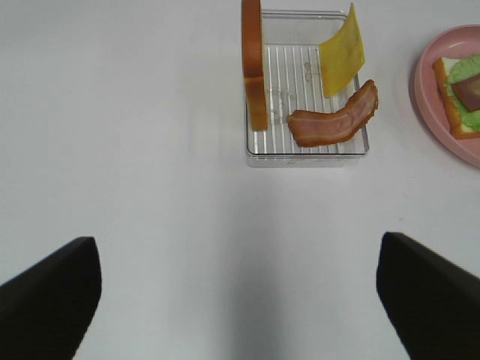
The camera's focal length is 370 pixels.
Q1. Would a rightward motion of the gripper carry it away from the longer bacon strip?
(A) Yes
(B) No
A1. B

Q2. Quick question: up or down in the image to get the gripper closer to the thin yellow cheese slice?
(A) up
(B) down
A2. A

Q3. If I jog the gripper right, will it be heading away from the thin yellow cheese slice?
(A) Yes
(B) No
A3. B

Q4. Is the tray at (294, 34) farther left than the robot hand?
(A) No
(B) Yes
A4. A

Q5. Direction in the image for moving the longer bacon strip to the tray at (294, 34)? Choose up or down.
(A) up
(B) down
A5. A

